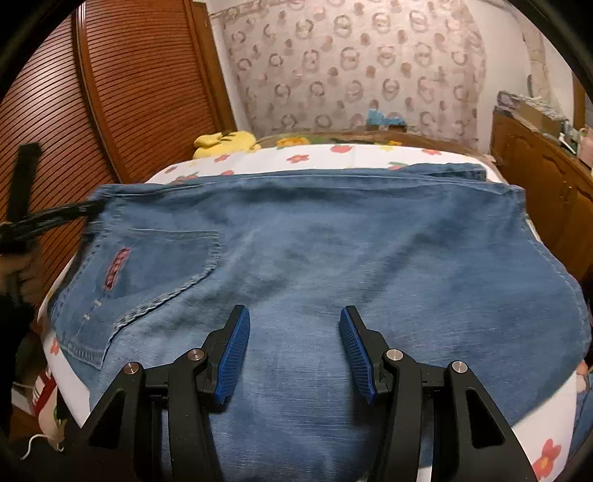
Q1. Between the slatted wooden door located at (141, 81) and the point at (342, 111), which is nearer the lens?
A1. The slatted wooden door located at (141, 81).

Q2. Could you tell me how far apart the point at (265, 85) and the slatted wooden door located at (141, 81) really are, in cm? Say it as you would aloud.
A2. One hundred fifty-four centimetres.

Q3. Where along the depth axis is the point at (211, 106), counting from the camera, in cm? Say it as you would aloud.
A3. One hundred twenty-five centimetres.

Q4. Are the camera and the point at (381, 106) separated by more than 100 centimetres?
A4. Yes.

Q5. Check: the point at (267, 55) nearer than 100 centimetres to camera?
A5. No.

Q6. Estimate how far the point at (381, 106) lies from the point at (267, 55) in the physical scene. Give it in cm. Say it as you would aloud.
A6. One hundred twenty-one centimetres.

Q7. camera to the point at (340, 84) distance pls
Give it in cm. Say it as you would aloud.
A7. One hundred seventy-one centimetres.

